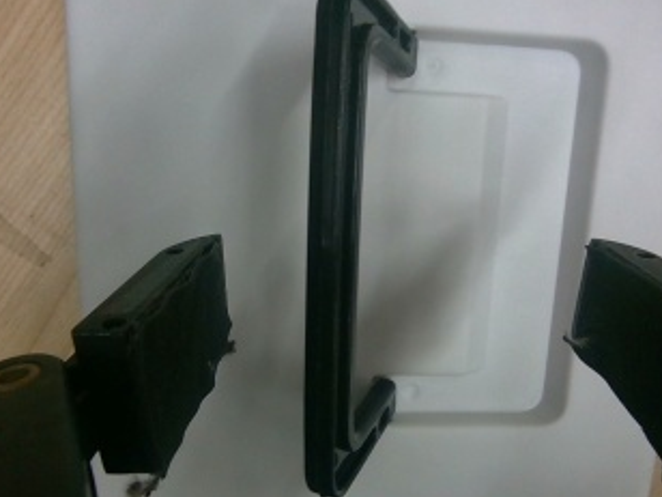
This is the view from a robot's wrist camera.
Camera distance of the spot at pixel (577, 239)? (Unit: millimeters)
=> Looks like 132 millimeters.
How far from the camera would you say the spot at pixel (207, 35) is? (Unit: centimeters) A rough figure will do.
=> Close to 12 centimeters.
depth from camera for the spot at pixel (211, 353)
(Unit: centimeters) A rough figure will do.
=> It's about 9 centimeters away.
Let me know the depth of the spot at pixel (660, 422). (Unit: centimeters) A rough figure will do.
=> Roughly 7 centimeters.
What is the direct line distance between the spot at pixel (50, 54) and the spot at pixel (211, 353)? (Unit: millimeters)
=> Around 115 millimeters.
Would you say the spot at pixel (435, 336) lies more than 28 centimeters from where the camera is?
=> no
